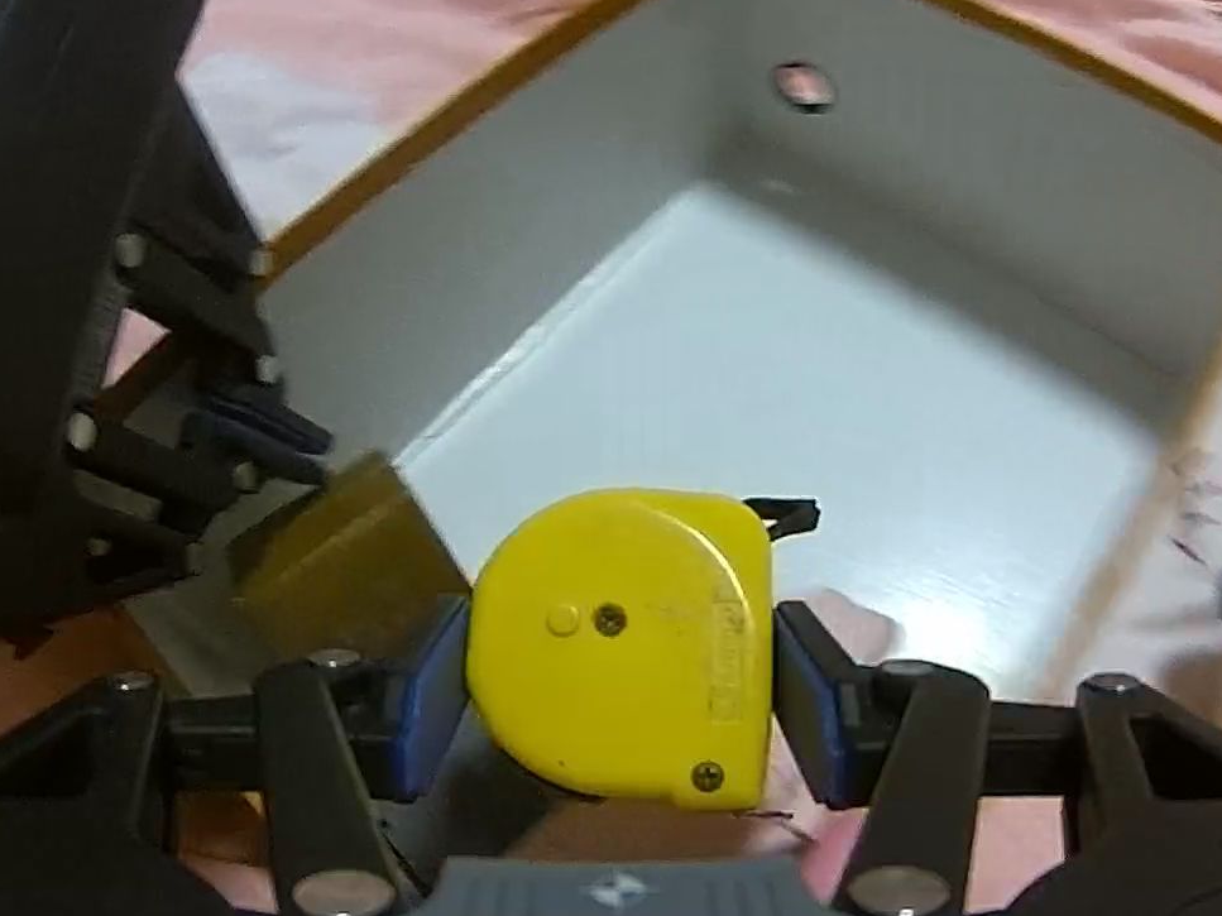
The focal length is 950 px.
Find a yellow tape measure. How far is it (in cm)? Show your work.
Position in the image: (626, 643)
Edge pixels: (611, 798), (631, 489)
Size in the image = sqrt((631 - 611)^2 + (798 - 489)^2) = 310 px
Actual size ≈ 4.5 cm
Distance = focal length * actual size / size in the image = 950 * 4.5 / 310 = 13.8 cm
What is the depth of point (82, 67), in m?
0.096
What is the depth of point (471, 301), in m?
0.321
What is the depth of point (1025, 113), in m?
0.288
